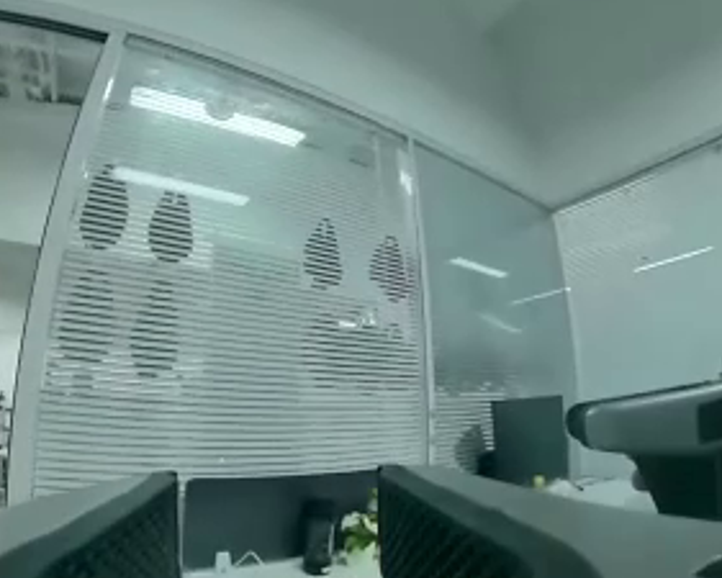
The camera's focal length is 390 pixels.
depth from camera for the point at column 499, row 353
Roughly 175 centimeters from the viewpoint.

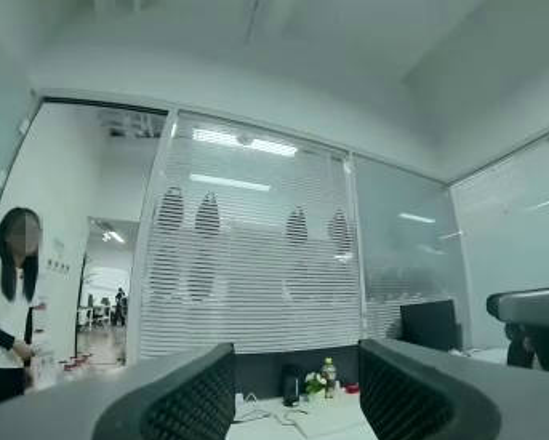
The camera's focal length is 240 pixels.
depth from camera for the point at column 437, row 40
Roughly 189 centimeters from the viewpoint.

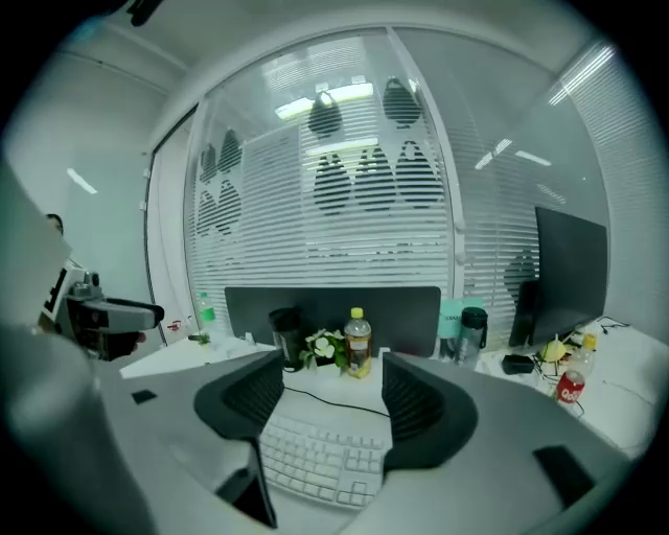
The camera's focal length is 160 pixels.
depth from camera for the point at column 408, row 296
Roughly 42 centimeters from the viewpoint.

